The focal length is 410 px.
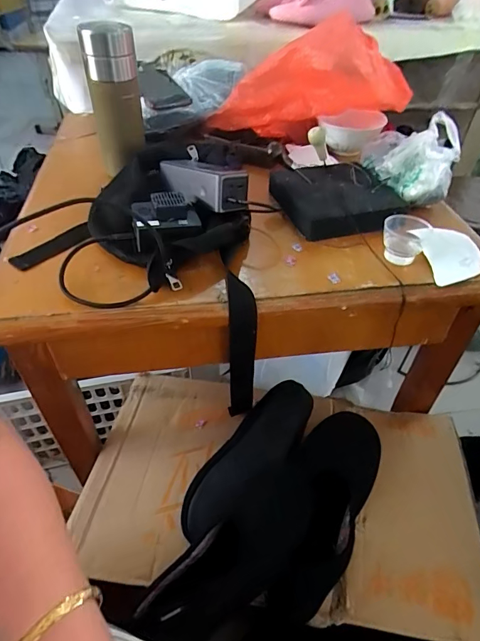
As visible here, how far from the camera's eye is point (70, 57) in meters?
0.76

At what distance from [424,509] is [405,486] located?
0.116 feet

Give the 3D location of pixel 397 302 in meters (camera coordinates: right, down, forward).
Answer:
(0.183, -0.021, 0.469)

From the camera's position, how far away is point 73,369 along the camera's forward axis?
493 mm

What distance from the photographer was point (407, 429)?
0.64 meters

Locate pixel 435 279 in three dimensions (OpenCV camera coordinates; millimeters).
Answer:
(232, -49, 478)

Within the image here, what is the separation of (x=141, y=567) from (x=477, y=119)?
1237mm

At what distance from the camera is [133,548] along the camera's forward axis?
1.743 feet

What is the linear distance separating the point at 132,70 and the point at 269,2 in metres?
0.52

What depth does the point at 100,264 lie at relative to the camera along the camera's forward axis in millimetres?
474

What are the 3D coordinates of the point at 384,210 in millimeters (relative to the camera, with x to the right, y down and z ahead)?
(191, -145, 531)

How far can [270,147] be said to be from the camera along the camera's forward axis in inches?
21.25

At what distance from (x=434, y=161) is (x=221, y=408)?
0.48 meters

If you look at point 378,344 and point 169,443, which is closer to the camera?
point 378,344

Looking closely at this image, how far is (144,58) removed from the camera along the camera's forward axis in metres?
0.80

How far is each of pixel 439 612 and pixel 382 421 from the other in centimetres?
24.7

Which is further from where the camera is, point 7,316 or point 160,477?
point 160,477

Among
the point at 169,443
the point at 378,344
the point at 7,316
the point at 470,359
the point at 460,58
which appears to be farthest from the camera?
the point at 470,359

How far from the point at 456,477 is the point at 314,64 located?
25.85 inches

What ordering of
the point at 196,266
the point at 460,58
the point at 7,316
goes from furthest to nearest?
the point at 460,58 > the point at 196,266 > the point at 7,316

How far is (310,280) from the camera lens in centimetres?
47.4

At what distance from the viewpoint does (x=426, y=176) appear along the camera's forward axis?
0.55m

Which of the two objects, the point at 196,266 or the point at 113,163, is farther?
the point at 113,163
